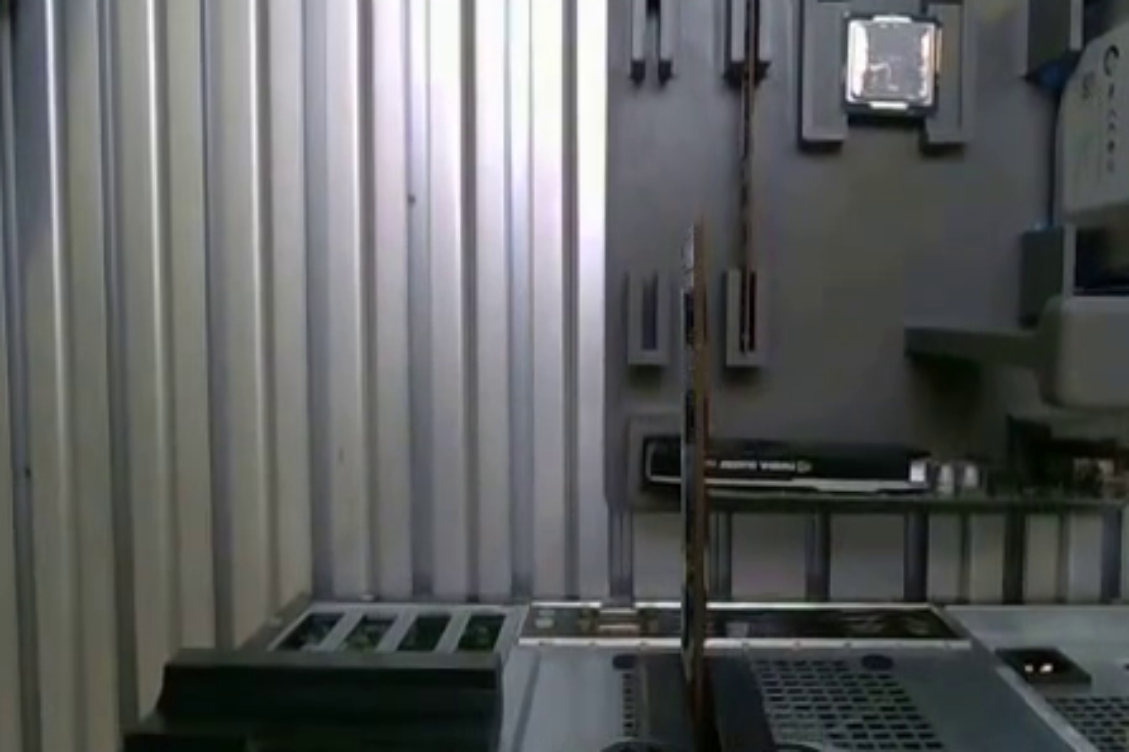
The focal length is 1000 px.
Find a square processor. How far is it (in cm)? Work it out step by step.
Pixel: (892, 51)
Edges: (892, 16), (892, 112)
Size in pixels = 112 − 16 = 96 px
Physical size ≈ 3.5 cm
Depth = focal length × physical size ÷ size in pixels = 1000 × 3.5 ÷ 96 = 36.5 cm
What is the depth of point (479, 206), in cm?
38.5
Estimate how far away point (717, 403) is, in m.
0.39
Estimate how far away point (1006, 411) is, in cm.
38.7
